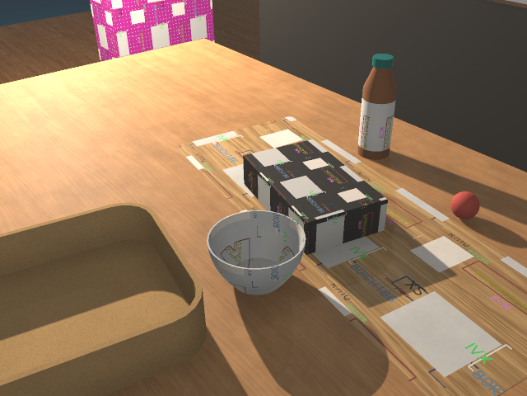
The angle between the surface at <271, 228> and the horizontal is 71°.
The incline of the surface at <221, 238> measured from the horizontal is 72°.
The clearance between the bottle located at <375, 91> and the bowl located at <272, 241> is 28 centimeters.
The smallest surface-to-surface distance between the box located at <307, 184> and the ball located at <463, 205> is 10 centimeters.
